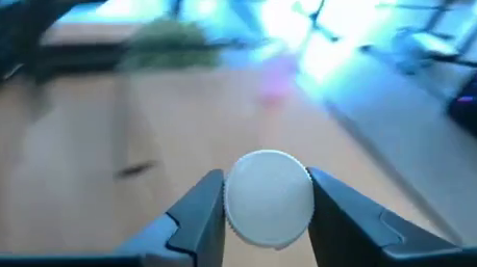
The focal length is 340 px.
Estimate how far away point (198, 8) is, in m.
2.689
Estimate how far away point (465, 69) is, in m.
2.991
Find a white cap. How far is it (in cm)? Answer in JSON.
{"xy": [269, 201], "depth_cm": 9.0}
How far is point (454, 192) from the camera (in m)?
1.838
